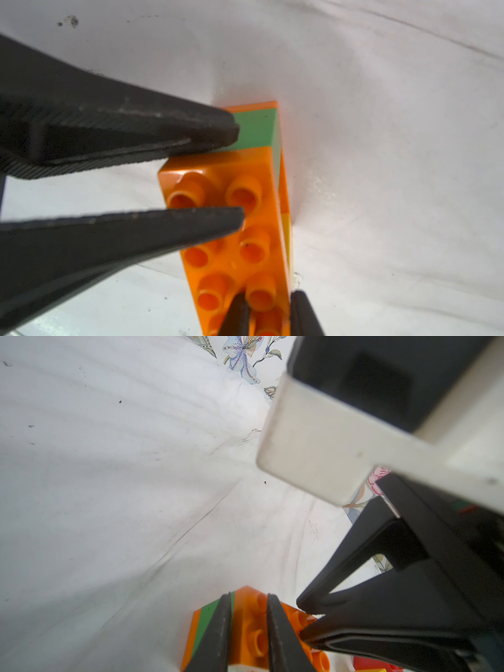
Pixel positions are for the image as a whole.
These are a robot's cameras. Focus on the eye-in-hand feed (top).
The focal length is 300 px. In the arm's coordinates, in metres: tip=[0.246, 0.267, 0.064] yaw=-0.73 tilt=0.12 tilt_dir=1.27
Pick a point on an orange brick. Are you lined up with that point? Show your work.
Orange brick: at (259, 245)
Spot straight below the gripper: (270, 314)
Offset right in the image ≈ -0.003 m
Offset up in the image ≈ 0.028 m
Image right, in the arm's axes = (cos(yaw), sin(yaw)) = (cos(-0.73), sin(-0.73)) = (0.745, -0.667)
Image up, in the arm's axes = (-sin(yaw), cos(yaw)) = (0.667, 0.745)
Move = offset right · image right + offset up · image up = -0.003 · (0.745, -0.667) + 0.028 · (0.667, 0.745) = (0.016, 0.023) m
Goal = tip + move = (0.246, 0.267) + (0.016, 0.023) = (0.262, 0.290) m
Length of the move = √(0.016² + 0.023²) = 0.028 m
Lined up (within 0.02 m)? 0.028 ≥ 0.02, so no
